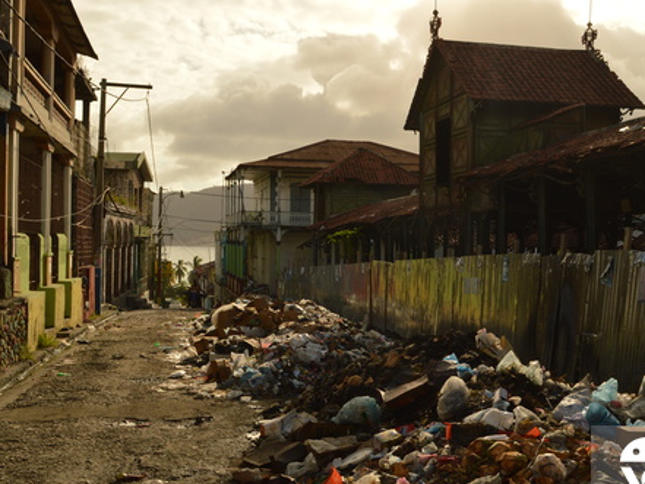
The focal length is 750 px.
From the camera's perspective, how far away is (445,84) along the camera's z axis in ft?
70.0

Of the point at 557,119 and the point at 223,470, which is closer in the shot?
the point at 223,470

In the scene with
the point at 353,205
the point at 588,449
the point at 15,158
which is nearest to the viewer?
the point at 588,449

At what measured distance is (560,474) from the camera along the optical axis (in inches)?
189

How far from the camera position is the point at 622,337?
770 centimetres

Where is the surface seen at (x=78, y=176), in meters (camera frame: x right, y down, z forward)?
(-7.94, -2.14, 24.86)

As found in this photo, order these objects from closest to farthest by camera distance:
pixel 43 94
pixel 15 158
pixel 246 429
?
pixel 246 429
pixel 15 158
pixel 43 94

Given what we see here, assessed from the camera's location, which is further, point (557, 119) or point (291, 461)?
point (557, 119)

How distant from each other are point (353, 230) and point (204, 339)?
48.3 feet

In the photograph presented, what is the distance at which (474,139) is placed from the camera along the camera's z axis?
63.9ft

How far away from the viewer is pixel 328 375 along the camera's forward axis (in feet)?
37.2

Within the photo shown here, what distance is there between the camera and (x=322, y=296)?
26303 mm

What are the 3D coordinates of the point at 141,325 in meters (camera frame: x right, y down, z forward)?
(-5.59, 2.58, 23.41)

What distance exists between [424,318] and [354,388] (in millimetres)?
6156

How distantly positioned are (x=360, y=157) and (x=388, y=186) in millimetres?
2142

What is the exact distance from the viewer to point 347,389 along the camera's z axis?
345 inches

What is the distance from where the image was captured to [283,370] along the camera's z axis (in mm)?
11867

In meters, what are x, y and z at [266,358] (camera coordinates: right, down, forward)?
(-0.95, 2.02, 12.92)

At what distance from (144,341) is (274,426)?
35.8 ft

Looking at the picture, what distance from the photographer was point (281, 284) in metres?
35.9

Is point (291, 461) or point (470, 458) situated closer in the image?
point (470, 458)

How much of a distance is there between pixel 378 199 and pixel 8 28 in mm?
25791

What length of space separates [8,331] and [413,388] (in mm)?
7994
